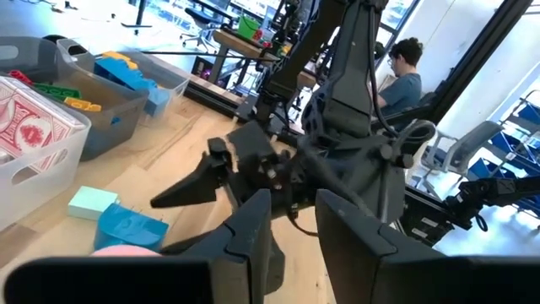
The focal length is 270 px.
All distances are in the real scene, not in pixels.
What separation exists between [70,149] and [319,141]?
256mm

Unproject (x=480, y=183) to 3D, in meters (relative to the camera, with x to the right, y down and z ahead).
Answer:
(0.541, 0.075, 0.700)

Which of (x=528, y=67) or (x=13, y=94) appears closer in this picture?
(x=13, y=94)

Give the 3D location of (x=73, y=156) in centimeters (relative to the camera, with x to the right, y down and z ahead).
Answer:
(-21.3, 0.2, 29.1)

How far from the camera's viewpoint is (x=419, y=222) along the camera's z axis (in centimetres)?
73.9

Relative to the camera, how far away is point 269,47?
6.329ft

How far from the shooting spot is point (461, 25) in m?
3.50

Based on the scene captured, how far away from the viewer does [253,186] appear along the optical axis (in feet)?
0.88

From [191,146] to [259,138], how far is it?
0.29m

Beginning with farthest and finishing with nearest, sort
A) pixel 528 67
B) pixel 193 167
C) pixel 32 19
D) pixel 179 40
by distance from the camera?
pixel 179 40 → pixel 528 67 → pixel 32 19 → pixel 193 167

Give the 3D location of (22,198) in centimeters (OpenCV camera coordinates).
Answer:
(-23.1, 4.1, 25.0)

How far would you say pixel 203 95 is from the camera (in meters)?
0.69

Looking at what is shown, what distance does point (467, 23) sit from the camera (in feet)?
11.41

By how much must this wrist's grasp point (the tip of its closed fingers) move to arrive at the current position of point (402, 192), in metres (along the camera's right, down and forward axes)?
(0.105, 0.015, 0.130)

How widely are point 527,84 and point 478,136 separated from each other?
109.3 cm

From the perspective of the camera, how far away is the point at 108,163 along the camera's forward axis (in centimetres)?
37.5

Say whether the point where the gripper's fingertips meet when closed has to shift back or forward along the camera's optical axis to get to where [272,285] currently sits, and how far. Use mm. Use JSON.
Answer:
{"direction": "forward", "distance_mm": 116}

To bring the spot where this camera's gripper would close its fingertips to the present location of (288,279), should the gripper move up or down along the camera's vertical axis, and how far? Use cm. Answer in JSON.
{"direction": "down", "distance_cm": 13.7}

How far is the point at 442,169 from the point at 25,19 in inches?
188.43

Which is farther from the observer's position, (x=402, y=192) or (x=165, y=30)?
(x=165, y=30)

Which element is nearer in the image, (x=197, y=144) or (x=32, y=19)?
(x=197, y=144)

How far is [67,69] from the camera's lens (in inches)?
17.20

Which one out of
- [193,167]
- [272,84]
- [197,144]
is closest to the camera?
[193,167]

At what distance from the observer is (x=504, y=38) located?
549 millimetres

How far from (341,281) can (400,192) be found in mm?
183

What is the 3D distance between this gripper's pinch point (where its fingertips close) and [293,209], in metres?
0.18

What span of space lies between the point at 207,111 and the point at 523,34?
13.686 ft
